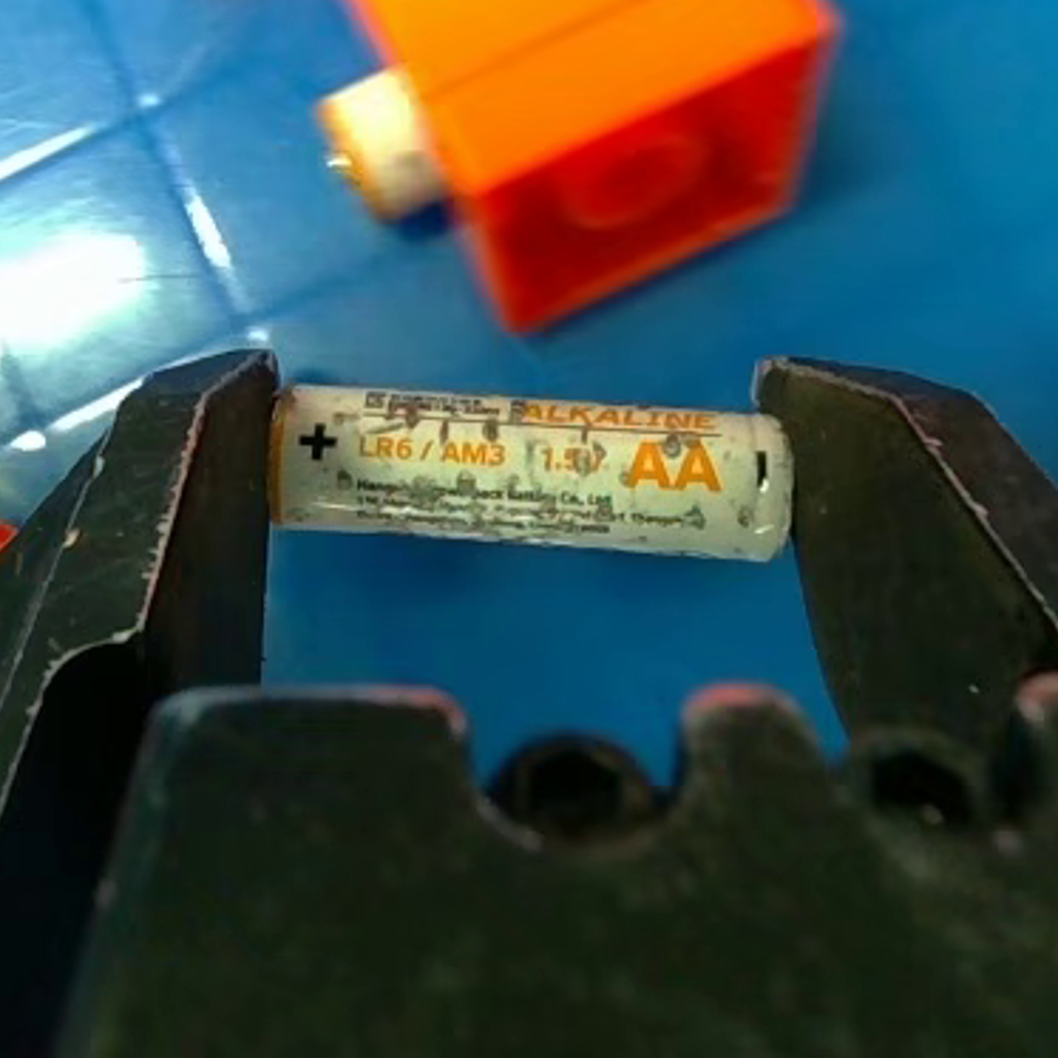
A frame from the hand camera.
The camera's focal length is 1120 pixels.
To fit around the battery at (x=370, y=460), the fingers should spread 1.3 centimeters.
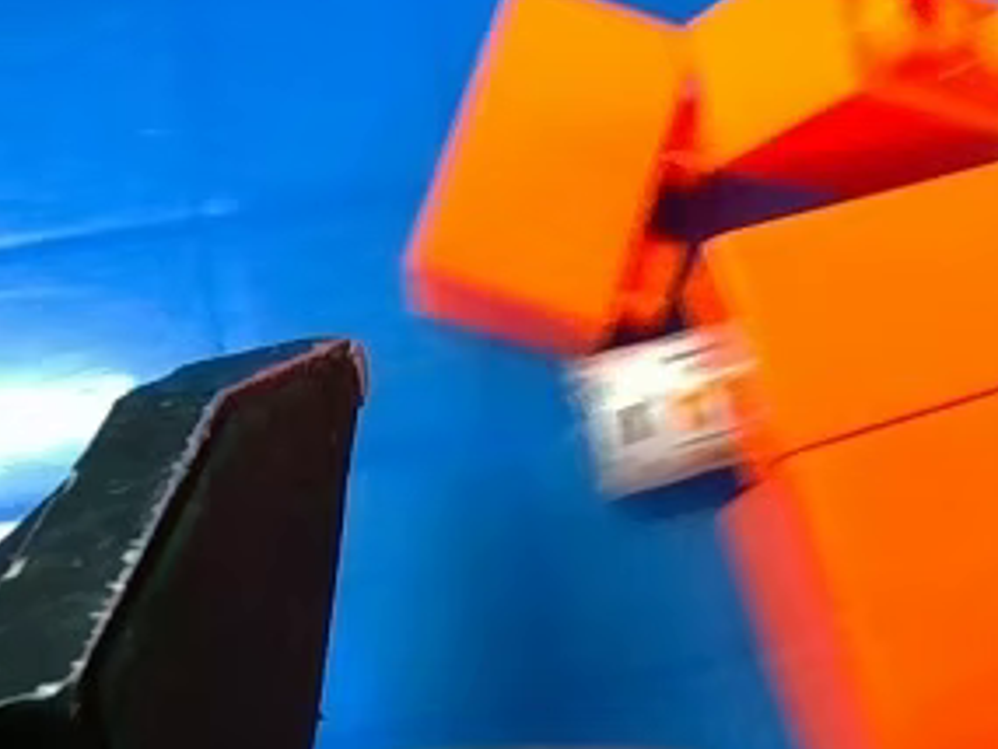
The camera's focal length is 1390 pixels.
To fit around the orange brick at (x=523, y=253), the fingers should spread 1.9 centimeters.
